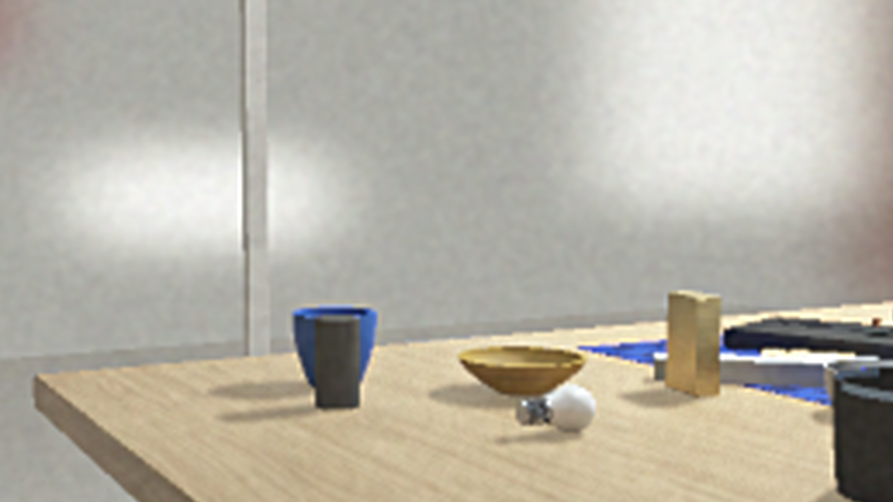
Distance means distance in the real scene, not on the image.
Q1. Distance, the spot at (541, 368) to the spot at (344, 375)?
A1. 142mm

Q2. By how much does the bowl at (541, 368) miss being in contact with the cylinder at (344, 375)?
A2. 83mm

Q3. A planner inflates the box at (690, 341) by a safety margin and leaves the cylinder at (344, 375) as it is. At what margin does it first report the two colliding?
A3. 248mm

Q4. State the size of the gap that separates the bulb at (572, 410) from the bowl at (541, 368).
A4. 71mm

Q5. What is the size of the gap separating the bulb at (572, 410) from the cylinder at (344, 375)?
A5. 127mm

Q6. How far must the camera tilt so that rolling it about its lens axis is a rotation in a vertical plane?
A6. 4°

